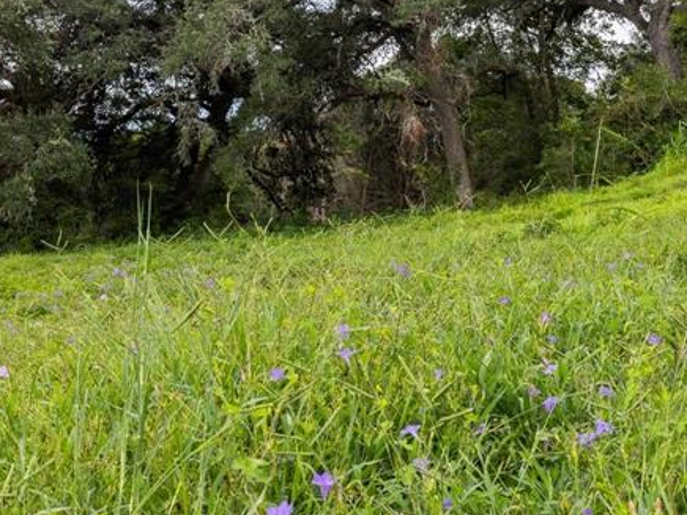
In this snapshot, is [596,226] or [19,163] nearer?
[596,226]

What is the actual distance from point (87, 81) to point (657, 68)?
10572 millimetres

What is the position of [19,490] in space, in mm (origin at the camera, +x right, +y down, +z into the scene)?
(-624, 448, 1796)

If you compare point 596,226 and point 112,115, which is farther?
point 112,115

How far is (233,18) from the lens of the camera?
13.9 metres

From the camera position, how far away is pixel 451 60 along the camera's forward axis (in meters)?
15.9

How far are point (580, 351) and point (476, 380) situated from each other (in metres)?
0.38

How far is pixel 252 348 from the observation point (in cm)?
252

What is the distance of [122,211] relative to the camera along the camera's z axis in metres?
17.9

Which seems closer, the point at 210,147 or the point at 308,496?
the point at 308,496

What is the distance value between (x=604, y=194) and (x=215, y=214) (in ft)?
28.8

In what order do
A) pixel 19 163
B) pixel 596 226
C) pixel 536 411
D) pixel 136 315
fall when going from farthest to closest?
pixel 19 163 > pixel 596 226 > pixel 136 315 > pixel 536 411

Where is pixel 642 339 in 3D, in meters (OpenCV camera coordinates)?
(0.93, 0.25, 2.67)

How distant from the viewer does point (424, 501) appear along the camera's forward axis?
176 centimetres

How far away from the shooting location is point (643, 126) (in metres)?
14.6

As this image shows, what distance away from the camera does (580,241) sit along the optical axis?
5597 mm

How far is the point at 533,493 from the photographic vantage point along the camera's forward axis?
1.85 metres

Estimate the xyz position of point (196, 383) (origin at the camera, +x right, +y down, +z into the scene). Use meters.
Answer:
(-0.38, 0.33, 2.37)

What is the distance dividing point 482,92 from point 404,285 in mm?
15428

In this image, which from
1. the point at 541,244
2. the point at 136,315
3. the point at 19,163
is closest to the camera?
the point at 136,315

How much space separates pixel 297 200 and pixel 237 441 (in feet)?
51.3

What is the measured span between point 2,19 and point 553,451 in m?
14.9

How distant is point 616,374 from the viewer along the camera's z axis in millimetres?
2380
